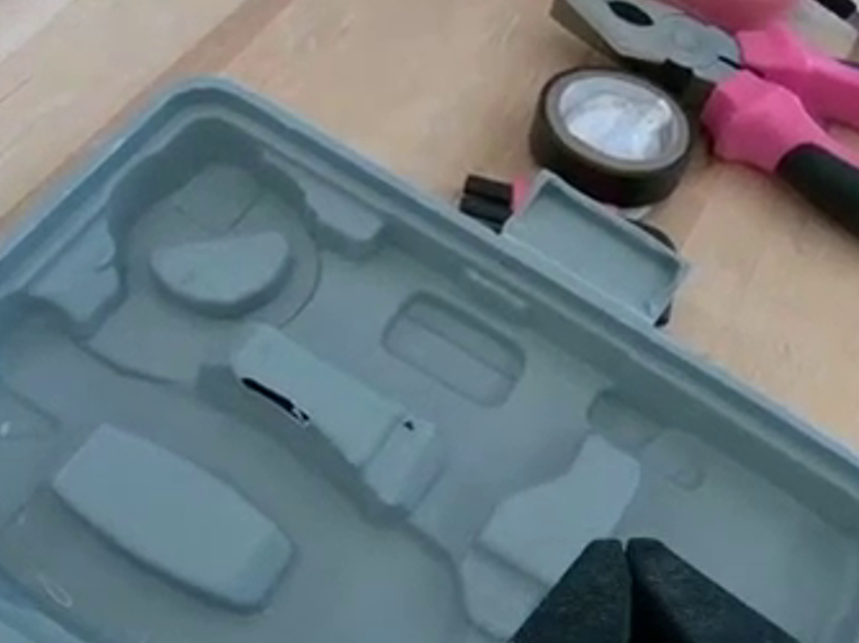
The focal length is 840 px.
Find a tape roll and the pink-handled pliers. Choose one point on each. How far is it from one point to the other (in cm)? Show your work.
Tape roll: pixel (613, 137), depth ≈ 22.9 cm
Pink-handled pliers: pixel (762, 86), depth ≈ 23.8 cm
Gap in the image plane ≈ 4.8 cm
Depth gap = 23.8 − 22.9 = 0.9 cm
Total distance = √(gap in the image plane² + depth gap²) = √(4.8² + 0.9²) = 4.9 cm
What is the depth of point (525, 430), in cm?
19.7
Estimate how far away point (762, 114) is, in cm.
23.6
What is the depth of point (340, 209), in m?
0.195
